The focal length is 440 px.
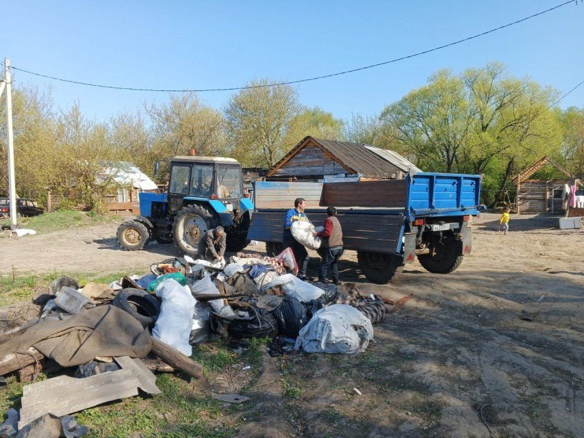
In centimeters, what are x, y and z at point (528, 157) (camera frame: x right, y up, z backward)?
(1402, 367, -2611)

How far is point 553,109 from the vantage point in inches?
1148

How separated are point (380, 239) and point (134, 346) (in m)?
4.28

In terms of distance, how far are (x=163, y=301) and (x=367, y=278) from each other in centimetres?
417

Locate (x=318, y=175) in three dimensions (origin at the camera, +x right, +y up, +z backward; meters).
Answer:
(1.24, 2.03, -20.55)

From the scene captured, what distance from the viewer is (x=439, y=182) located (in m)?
7.79

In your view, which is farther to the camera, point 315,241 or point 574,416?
point 315,241

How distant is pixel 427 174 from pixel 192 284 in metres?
4.24

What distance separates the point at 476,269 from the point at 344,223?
3.07m

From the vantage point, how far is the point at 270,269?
6922mm

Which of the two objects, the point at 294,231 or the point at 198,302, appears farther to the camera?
the point at 294,231

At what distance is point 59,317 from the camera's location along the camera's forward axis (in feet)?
15.3

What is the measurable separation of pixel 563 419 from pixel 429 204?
15.3 ft

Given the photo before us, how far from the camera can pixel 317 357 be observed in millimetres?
4531

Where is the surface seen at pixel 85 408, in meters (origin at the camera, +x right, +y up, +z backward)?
(-1.57, -1.44, -3.36)

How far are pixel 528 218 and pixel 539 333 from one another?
1483cm

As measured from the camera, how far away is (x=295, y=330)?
17.0 feet

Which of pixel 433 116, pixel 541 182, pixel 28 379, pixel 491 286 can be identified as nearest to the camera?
pixel 28 379

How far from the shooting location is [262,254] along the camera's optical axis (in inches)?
405

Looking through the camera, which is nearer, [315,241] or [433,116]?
[315,241]

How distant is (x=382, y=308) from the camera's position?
5820 mm

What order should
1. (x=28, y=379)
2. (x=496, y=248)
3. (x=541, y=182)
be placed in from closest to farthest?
(x=28, y=379) → (x=496, y=248) → (x=541, y=182)

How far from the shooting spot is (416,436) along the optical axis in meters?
3.12
